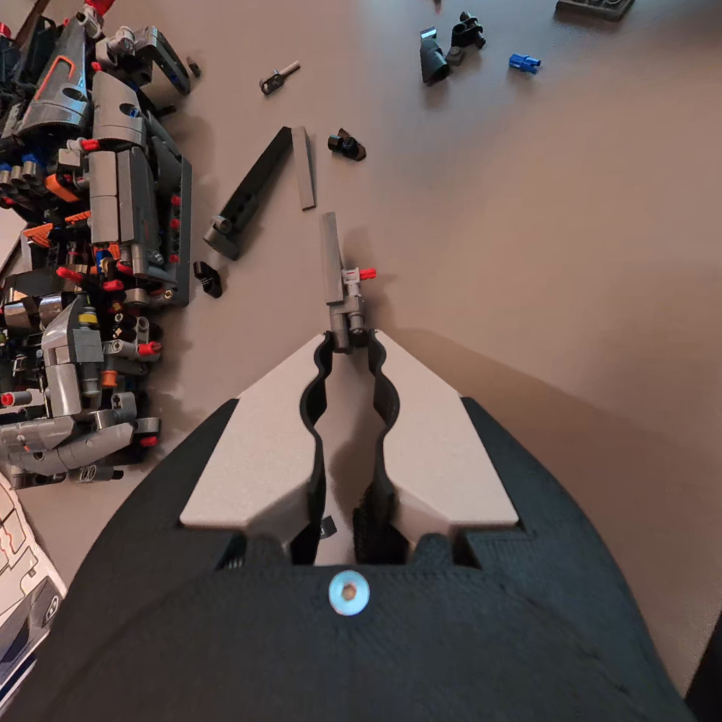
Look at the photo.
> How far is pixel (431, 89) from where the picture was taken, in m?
Roughly 0.19 m.
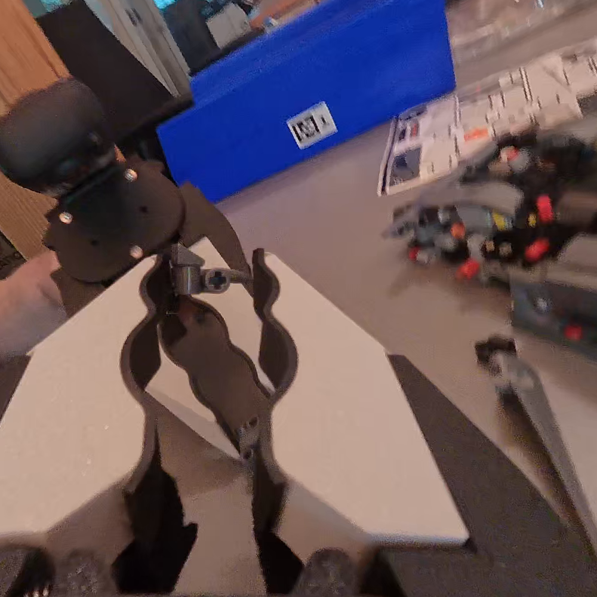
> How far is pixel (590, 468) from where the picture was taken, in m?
Roughly 0.18 m.
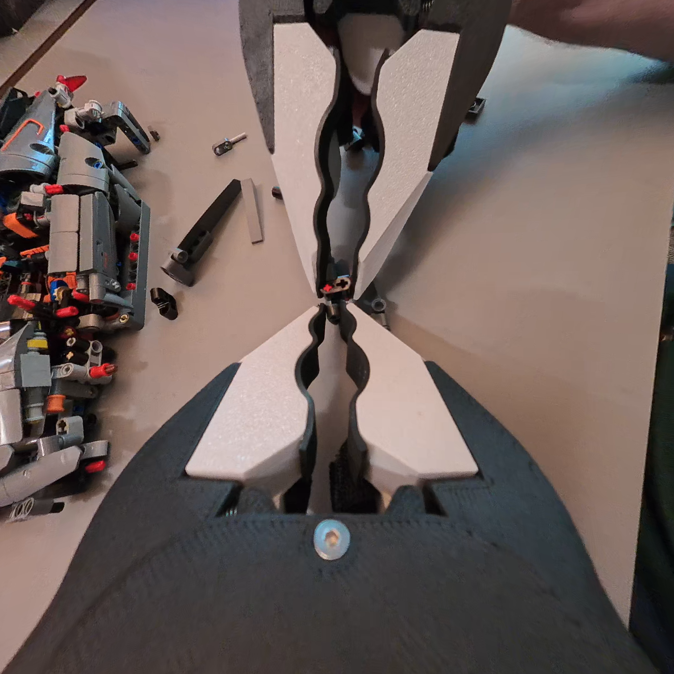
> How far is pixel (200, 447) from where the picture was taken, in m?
Roughly 0.07 m.
